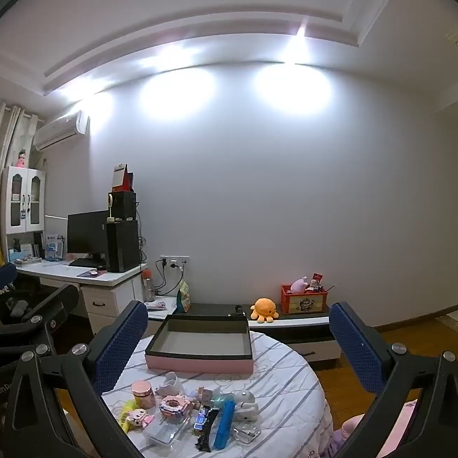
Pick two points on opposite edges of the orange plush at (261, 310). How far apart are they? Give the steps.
Real size ≈ 15.5 cm
Opposite edges: (252, 310), (275, 310)
Size in pixels = 275 − 252 = 23 px
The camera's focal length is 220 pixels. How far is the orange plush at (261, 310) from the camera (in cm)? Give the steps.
Distance from the camera = focal length × real size ÷ size in pixels = 220 × 15.5 ÷ 23 = 148.3 cm
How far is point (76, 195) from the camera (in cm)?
169.4
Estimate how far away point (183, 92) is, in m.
1.554
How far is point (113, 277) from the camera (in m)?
1.246
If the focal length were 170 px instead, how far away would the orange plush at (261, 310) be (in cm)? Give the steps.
Distance from the camera = focal length × real size ÷ size in pixels = 170 × 15.5 ÷ 23 = 114.6 cm
